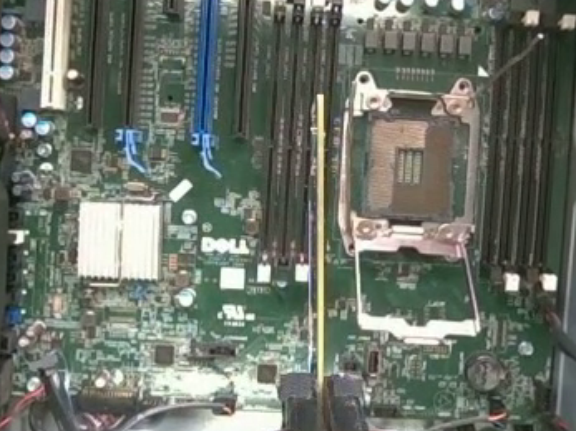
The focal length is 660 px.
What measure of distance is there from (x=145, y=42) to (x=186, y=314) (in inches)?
6.06

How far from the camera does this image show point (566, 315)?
0.368m

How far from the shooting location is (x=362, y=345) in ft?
1.223

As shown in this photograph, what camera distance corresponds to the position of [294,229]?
14.38 inches

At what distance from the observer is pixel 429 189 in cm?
36.7

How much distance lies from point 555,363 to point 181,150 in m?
0.245

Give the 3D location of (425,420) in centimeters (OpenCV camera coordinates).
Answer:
(7.9, 11.8, 37.8)

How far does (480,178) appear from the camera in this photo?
0.368 meters

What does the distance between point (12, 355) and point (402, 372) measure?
0.721 feet

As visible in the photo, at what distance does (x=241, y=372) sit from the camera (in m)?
0.373

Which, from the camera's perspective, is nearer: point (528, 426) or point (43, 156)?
point (43, 156)

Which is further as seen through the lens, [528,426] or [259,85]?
[528,426]

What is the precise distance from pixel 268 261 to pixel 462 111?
137 mm

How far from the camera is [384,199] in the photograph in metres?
0.366

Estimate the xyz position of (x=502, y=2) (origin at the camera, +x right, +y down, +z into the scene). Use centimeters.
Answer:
(12.1, -12.0, 36.3)

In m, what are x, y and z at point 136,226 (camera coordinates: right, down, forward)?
(-0.083, 0.006, 0.361)

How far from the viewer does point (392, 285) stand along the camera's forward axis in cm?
37.2

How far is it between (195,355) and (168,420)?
0.040 m

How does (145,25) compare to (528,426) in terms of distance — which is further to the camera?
(528,426)

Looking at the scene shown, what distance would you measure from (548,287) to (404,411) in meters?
0.107

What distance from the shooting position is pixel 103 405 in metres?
0.372
